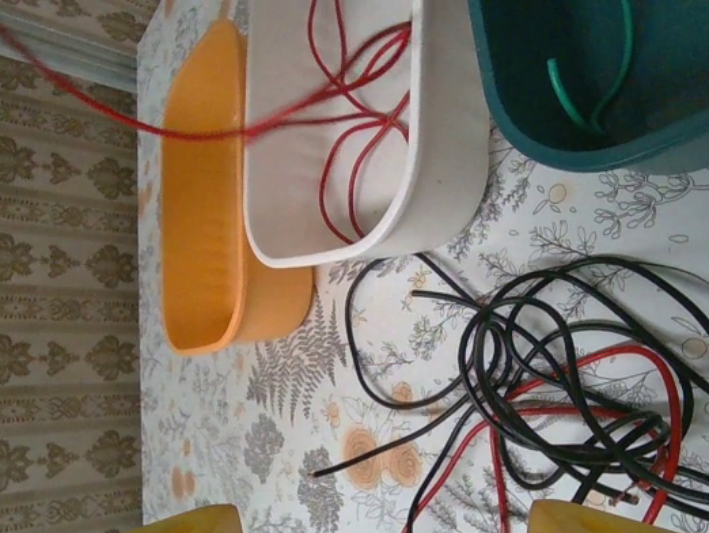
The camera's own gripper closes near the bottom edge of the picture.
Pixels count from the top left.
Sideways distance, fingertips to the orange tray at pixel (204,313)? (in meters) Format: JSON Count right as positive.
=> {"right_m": -0.155}
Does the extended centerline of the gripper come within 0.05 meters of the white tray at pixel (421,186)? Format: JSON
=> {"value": true}
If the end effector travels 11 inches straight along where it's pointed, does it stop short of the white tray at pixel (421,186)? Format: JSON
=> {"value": false}
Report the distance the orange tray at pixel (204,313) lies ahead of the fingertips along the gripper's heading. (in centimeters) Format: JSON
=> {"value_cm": 36.7}
